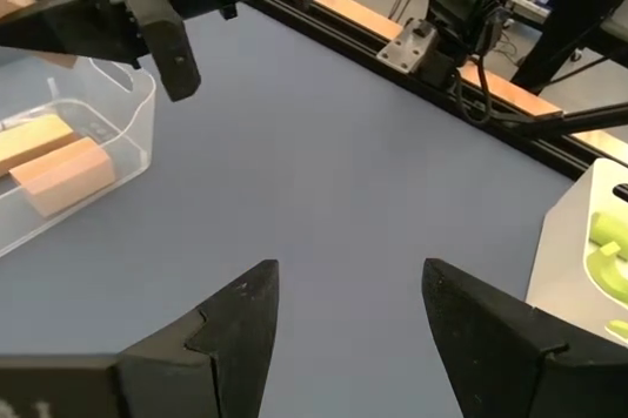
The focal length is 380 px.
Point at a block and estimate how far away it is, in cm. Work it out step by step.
Location: (66, 175)
Edges: (53, 152), (78, 201)
Size in pixels = √((78 − 53)² + (201 − 152)²) = 55 px
Real size ≈ 4.2 cm
Distance from the camera = focal length × real size / size in pixels = 380 × 4.2 / 55 = 29.0 cm
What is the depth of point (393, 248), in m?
0.357
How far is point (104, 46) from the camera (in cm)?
23.1
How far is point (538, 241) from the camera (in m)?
0.411
